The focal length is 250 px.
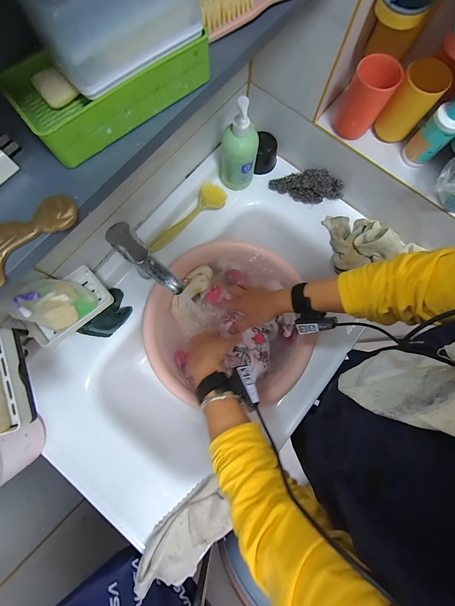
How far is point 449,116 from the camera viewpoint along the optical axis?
0.390 metres

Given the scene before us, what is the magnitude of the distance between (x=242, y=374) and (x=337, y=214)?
1.368 ft

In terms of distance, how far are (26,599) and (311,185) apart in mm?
833

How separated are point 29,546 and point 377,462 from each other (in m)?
0.582

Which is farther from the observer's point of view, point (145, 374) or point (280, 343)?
point (145, 374)

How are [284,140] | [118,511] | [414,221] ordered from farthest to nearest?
[284,140] > [414,221] > [118,511]

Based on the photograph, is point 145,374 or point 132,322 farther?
point 145,374

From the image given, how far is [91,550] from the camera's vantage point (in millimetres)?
492

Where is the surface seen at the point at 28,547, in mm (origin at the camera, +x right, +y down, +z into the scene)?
(-336, 413, 430)

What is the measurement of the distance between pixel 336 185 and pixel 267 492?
551mm

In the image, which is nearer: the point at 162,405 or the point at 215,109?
the point at 215,109

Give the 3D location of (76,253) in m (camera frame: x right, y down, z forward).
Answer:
(-0.278, -0.091, 0.469)

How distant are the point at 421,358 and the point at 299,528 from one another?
183 millimetres

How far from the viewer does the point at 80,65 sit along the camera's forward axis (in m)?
0.193

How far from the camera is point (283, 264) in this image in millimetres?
570

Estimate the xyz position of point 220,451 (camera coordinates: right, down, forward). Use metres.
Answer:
(-0.008, 0.179, 0.305)

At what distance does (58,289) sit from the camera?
15.40 inches

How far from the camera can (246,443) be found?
1.008 feet

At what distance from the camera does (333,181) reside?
528 mm

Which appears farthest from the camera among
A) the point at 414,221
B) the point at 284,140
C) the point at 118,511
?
the point at 284,140

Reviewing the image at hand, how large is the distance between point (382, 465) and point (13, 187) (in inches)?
16.53

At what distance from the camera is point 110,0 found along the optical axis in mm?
178

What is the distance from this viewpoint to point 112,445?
0.494m
